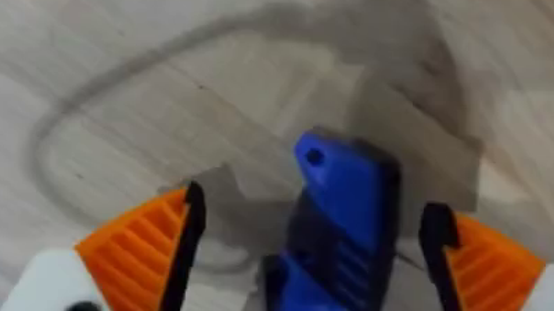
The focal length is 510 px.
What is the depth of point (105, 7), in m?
0.201
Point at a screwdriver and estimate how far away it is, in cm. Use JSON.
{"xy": [335, 271], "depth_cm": 20.0}
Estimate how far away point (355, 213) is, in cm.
19.3
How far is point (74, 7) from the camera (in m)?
0.202
